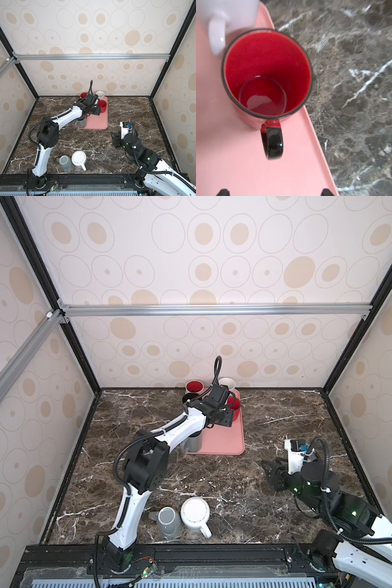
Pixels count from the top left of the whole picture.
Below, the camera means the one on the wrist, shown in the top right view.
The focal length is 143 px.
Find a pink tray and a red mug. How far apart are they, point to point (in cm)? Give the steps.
Pink tray: at (204, 103), depth ≈ 20.3 cm
Red mug: at (266, 76), depth ≈ 21.5 cm
Gap across the image ≈ 9.5 cm
Depth gap = 21.5 - 20.3 = 1.2 cm
Straight-line distance = sqrt(gap across the image^2 + depth gap^2) = sqrt(9.5^2 + 1.2^2) = 9.6 cm
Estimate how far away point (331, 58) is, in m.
0.259
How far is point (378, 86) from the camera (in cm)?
26.2
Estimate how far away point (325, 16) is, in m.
0.278
